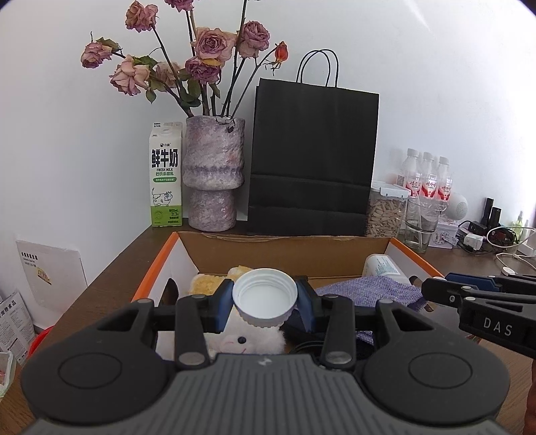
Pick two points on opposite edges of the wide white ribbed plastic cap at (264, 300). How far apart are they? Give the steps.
True size ≈ 3.3 cm
Edge pixels: (264, 268), (264, 327)
Apparent size = 327 − 268 = 59 px
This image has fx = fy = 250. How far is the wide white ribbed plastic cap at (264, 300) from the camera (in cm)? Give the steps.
Depth = focal length × true size / apparent size = 250 × 3.3 / 59 = 14.0 cm
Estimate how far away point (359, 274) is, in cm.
37.8
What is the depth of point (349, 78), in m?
0.520
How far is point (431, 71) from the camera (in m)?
0.499
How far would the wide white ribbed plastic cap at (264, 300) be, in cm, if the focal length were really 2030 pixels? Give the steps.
Depth = focal length × true size / apparent size = 2030 × 3.3 / 59 = 113.5 cm
